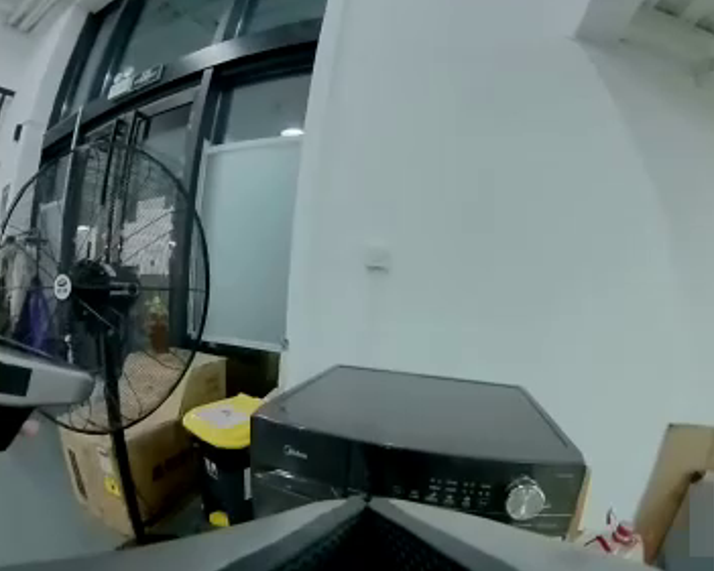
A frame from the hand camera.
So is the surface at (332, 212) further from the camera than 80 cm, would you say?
Yes.
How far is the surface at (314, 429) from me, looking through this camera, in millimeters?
469 mm.
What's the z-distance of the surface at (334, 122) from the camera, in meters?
1.322 m.
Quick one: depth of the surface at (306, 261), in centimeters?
129.7 cm.
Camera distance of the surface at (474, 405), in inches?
25.2 in.
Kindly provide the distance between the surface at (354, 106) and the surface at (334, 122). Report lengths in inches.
4.4 in.
